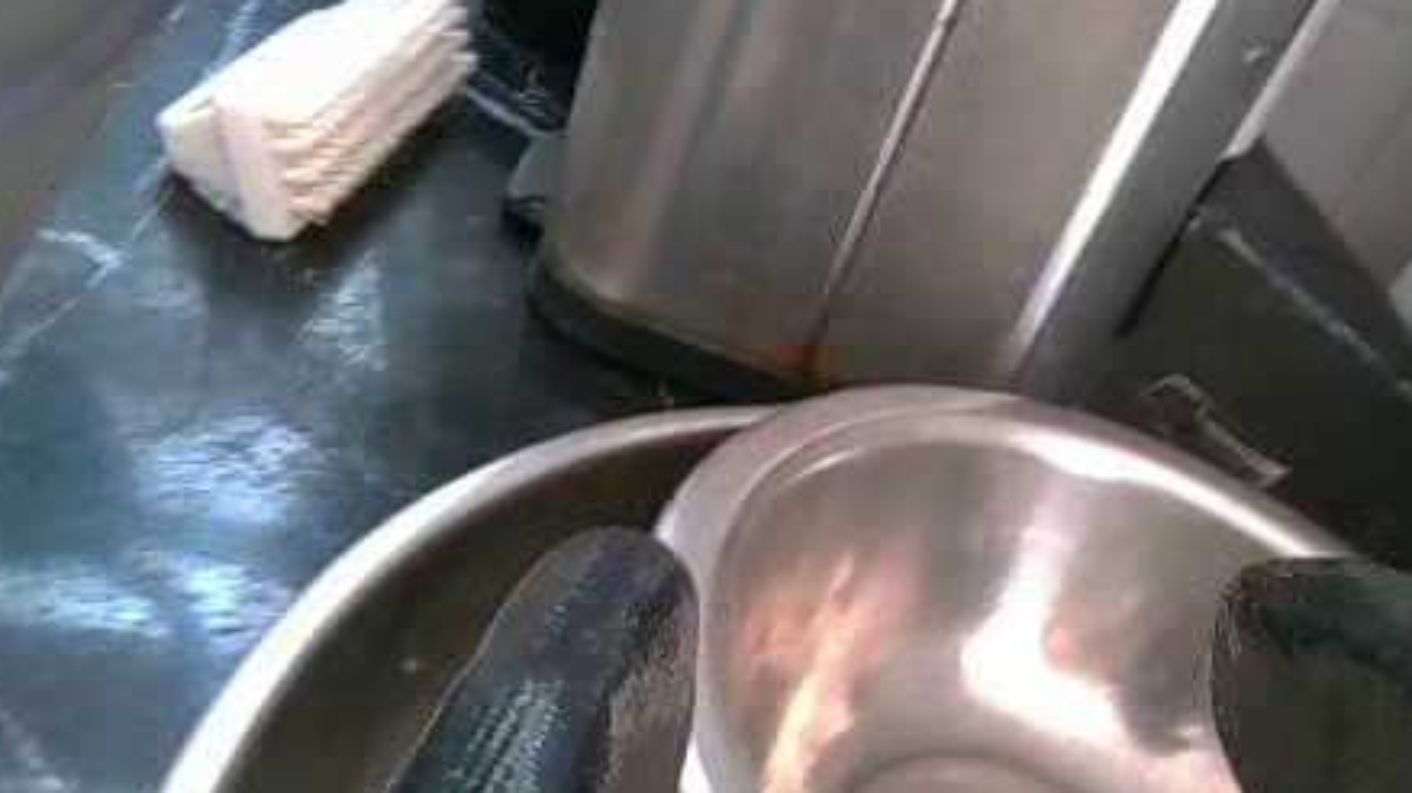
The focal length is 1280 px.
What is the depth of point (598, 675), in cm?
7.3
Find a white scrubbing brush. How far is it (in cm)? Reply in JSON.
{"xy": [285, 130], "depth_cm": 22.7}
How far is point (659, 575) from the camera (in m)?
0.09
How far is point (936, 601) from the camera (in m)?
0.18
